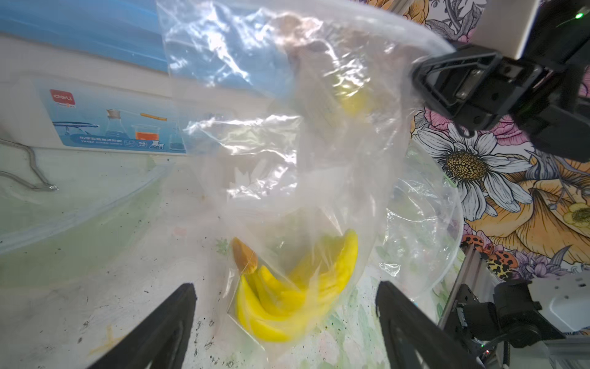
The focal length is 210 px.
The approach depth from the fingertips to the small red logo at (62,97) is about 6.0 inches.
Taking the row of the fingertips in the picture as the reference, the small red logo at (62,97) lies above it.
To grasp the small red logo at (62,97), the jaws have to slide left.
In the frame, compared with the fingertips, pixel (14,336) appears lower.
